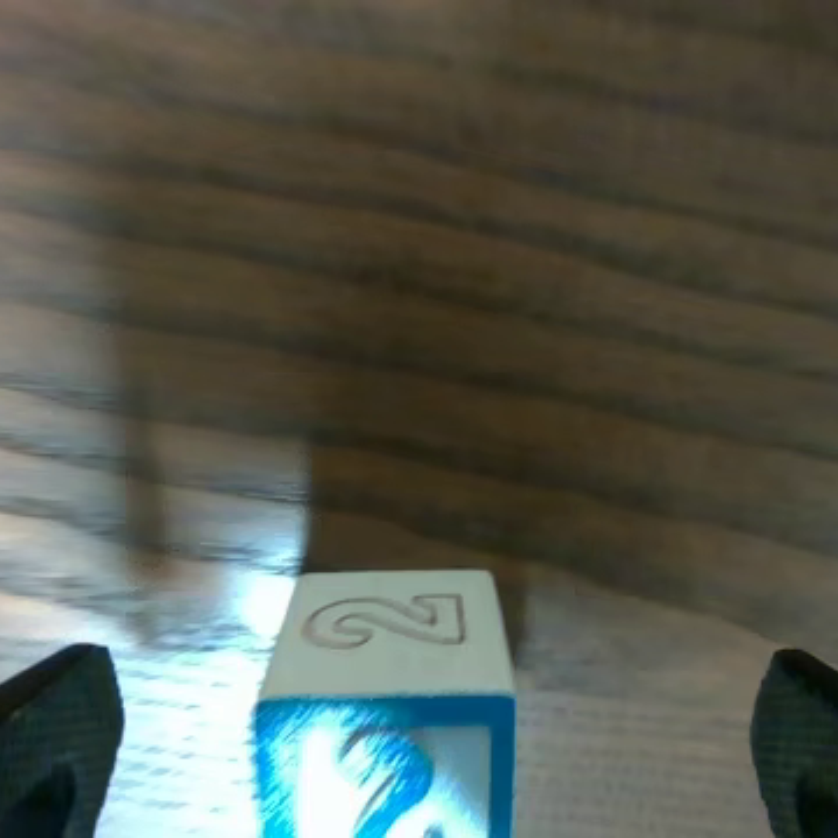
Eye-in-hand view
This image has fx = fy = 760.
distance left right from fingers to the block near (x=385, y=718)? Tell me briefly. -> Roughly 0.4 cm left.
